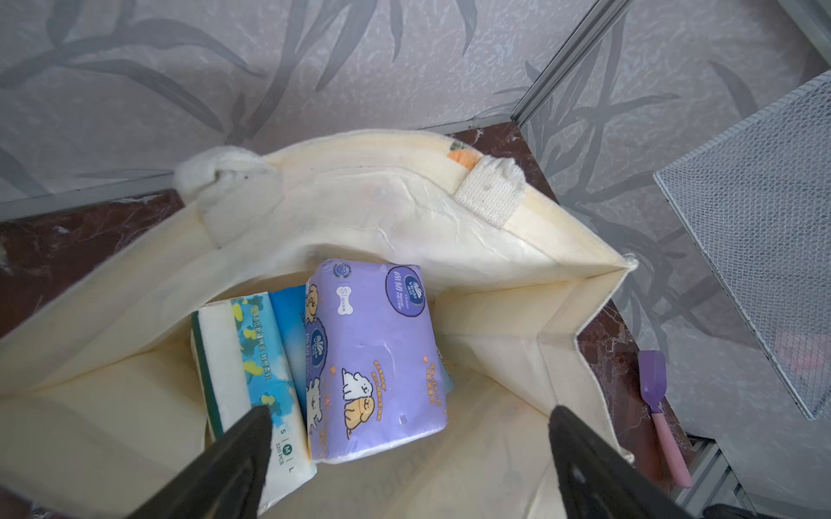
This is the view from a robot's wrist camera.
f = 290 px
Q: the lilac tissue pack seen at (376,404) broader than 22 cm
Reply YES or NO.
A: NO.
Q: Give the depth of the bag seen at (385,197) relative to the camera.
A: 21.2 cm.
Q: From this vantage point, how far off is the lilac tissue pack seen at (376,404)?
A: 20.5 cm.
